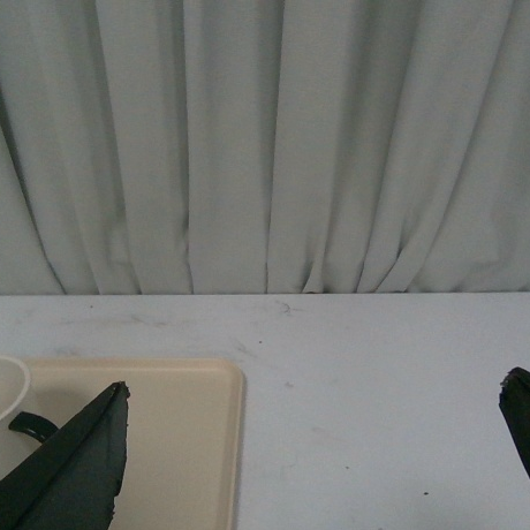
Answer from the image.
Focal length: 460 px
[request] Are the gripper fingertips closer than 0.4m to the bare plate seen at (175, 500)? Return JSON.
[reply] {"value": true}
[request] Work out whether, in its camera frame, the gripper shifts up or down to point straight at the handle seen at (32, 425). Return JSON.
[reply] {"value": "down"}
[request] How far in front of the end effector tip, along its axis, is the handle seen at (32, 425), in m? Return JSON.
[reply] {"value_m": 0.158}
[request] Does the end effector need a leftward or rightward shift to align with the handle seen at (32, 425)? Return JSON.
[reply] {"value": "left"}
